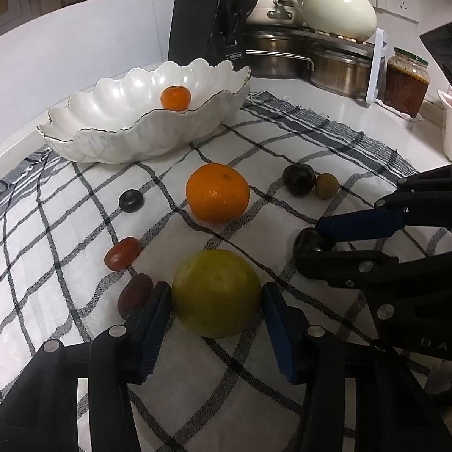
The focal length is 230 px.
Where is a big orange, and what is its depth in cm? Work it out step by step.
Position in the image: (217, 193)
Opposite edges: (185, 187), (249, 200)
Span in the image = √((249 − 185)² + (200 − 187)²) = 65 px
True span ≈ 4.6 cm
Depth = focal length × true span / span in the image = 230 × 4.6 / 65 = 16.3 cm
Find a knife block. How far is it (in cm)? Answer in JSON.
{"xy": [206, 27], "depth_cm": 27.6}
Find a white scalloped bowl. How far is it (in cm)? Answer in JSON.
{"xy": [143, 137], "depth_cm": 18.3}
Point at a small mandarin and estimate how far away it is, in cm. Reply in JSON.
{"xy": [174, 98], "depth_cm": 29.0}
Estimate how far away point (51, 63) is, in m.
0.252
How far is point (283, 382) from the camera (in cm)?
10.4
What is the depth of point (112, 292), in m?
0.146
